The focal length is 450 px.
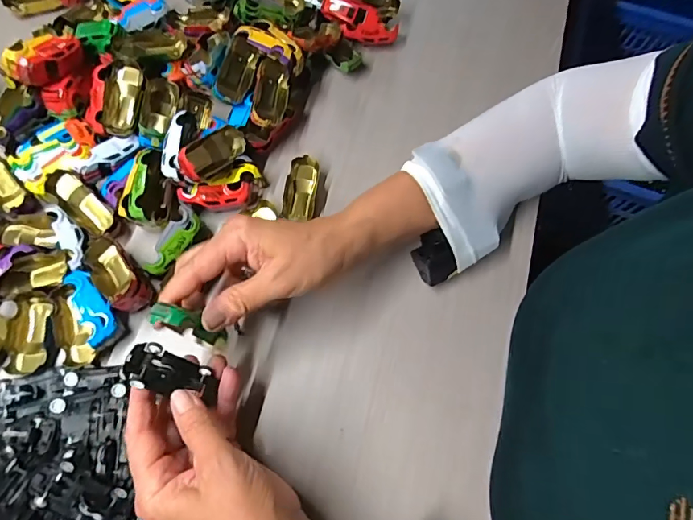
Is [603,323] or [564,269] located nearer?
[603,323]

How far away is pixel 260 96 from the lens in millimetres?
420

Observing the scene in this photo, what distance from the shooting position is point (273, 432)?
345 mm

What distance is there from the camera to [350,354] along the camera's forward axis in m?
0.370

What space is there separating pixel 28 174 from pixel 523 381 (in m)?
0.427

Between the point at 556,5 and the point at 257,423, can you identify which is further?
the point at 556,5

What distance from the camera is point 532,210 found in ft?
1.322

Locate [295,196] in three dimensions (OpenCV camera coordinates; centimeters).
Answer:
(-4.8, -6.0, 42.5)

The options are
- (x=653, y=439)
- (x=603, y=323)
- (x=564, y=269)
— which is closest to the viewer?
(x=653, y=439)

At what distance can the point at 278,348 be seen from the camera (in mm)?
372

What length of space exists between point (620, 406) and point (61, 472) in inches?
13.10

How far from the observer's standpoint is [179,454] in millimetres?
296

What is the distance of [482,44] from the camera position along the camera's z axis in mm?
862

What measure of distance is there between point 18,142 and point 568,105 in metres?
0.486

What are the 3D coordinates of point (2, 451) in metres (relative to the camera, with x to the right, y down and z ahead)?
(-0.230, 0.129, 0.300)

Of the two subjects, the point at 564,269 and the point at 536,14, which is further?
the point at 536,14

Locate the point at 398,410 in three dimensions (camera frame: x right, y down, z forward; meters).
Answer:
(0.042, 0.120, 0.357)

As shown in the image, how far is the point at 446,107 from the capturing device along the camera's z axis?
3.182 feet

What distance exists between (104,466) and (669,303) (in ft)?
1.179

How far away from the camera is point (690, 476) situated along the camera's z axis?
0.608ft

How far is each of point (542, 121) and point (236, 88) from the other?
277 mm

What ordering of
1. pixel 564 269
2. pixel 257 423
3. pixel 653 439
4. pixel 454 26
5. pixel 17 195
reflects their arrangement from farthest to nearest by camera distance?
1. pixel 454 26
2. pixel 17 195
3. pixel 257 423
4. pixel 564 269
5. pixel 653 439

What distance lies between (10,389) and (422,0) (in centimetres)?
78.7
